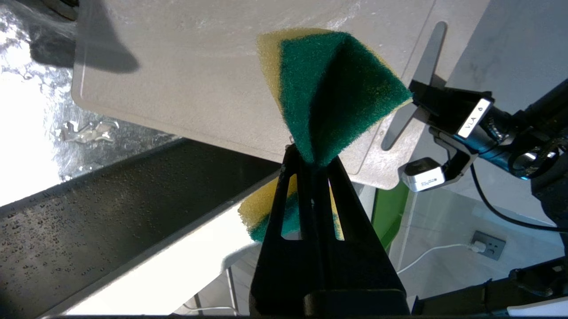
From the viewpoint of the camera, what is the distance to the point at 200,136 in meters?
0.291

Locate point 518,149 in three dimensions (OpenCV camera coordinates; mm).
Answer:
(259, -15, 317)

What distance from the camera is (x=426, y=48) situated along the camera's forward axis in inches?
12.52

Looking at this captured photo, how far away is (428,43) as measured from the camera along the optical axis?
315 mm

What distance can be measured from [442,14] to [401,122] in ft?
0.400

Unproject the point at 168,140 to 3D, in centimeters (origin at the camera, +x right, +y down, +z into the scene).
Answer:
(-21.4, -4.3, 53.4)

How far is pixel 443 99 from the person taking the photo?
31.9 centimetres

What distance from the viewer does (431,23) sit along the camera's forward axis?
309 mm

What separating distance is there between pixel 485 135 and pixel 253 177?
0.985ft

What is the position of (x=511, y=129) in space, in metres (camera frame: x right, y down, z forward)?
(0.251, -0.038, 0.317)

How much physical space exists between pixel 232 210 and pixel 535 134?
0.359 meters

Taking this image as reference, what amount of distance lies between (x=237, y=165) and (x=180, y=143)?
0.480ft

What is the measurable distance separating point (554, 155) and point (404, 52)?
0.633 feet

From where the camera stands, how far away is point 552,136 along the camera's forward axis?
0.304 metres

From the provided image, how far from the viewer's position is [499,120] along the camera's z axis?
0.313 metres

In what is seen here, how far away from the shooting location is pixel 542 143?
0.309 metres

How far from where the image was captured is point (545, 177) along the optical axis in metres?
0.313
